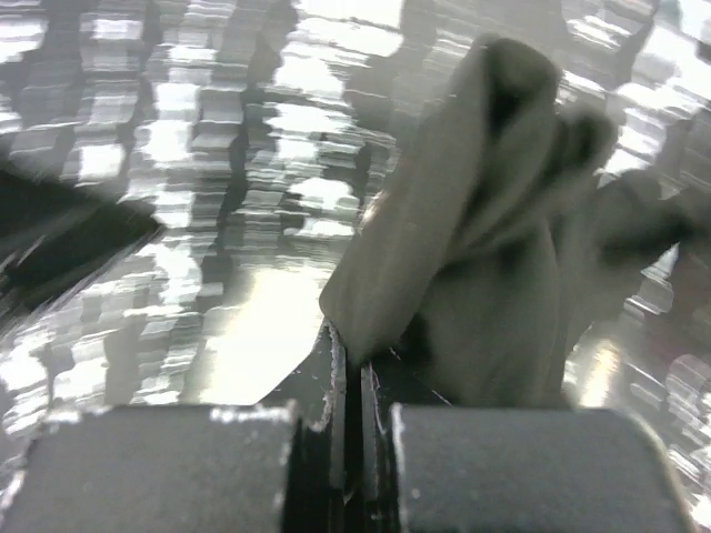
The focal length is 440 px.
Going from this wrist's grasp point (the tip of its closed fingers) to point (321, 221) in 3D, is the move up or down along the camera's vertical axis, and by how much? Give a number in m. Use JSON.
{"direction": "up", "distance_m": 0.055}

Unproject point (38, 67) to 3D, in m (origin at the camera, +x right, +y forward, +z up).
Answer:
(-0.252, 0.338, 0.160)

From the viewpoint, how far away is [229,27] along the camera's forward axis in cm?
31.5

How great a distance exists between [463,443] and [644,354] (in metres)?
0.316

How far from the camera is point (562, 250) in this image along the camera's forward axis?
0.740 ft

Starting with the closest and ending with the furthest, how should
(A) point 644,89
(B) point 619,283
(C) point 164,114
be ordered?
(B) point 619,283
(A) point 644,89
(C) point 164,114

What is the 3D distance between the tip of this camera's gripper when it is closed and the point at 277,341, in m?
0.185

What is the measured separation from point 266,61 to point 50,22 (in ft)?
0.586

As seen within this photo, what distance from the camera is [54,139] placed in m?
0.339

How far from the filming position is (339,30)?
30.4 cm

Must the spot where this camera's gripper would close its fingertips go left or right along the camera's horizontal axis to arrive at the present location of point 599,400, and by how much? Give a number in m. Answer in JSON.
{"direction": "right", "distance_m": 0.163}

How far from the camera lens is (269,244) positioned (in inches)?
12.54

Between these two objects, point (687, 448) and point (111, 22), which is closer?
point (687, 448)

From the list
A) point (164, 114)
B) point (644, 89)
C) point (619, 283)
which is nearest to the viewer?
point (619, 283)

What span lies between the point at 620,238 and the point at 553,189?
65 mm

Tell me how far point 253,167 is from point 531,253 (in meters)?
0.204

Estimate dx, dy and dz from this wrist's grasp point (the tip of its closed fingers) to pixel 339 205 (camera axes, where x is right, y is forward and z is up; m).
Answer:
(-0.013, 0.161, 0.066)

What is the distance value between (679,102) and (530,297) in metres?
0.185

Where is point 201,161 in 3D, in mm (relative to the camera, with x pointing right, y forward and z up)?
(-118, 323, 82)

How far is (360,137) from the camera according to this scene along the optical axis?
12.04 inches

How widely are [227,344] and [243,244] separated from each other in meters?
0.076

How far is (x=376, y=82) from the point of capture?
0.993ft

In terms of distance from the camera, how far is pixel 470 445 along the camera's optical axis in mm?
32

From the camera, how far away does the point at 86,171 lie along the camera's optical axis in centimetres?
33.6

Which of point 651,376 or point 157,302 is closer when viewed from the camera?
point 651,376

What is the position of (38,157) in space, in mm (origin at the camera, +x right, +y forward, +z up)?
(-255, 341, 91)

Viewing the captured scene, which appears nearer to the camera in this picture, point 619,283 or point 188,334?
point 619,283
